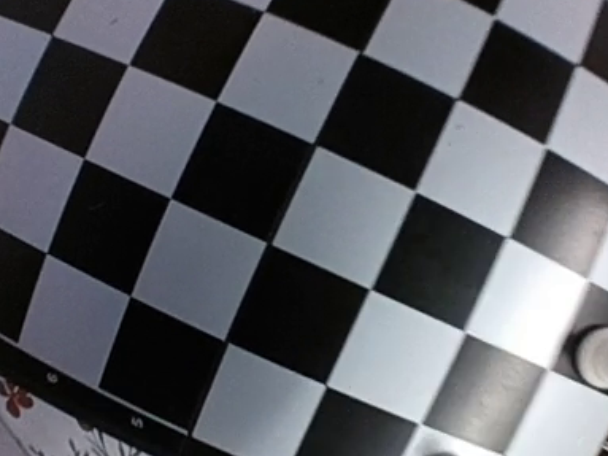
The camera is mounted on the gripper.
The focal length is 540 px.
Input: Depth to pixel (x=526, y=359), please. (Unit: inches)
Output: About 6.1 in.
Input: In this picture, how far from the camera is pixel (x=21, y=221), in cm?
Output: Its depth is about 15.9 cm.
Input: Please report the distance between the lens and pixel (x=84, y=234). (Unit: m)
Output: Depth: 0.158 m.
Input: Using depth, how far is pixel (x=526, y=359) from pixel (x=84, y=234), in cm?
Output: 14.2 cm
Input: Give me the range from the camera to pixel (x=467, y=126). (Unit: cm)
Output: The depth is 15.6 cm.
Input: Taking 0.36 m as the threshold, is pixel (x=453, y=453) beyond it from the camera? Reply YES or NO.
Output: NO
